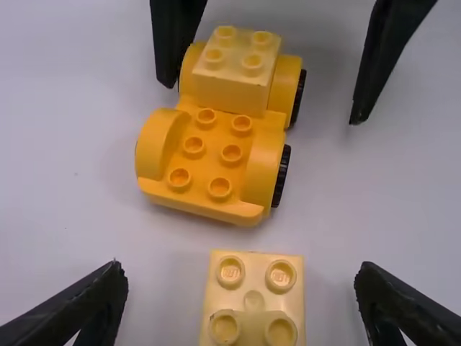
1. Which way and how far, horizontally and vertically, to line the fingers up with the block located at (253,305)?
right by 5 mm, down by 1 mm
